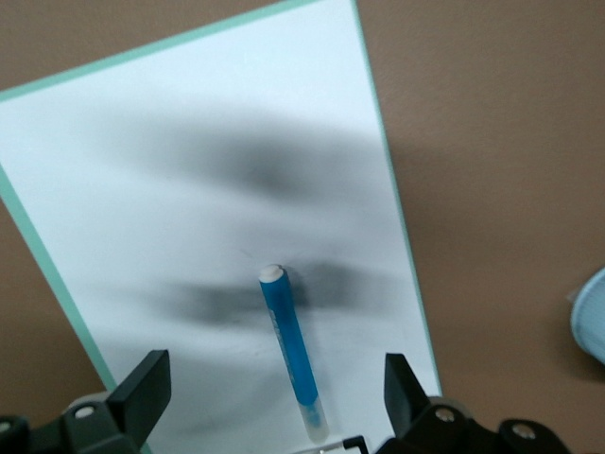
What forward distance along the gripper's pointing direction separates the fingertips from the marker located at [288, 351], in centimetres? 6.4
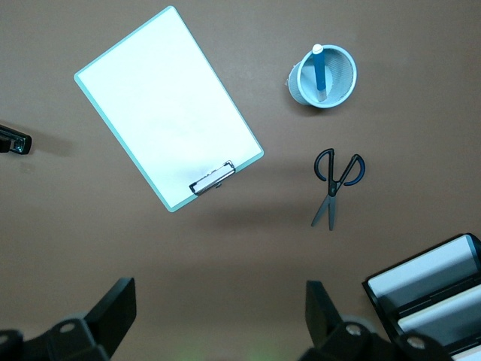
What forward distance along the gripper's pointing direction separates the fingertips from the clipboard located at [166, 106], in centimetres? 39.3
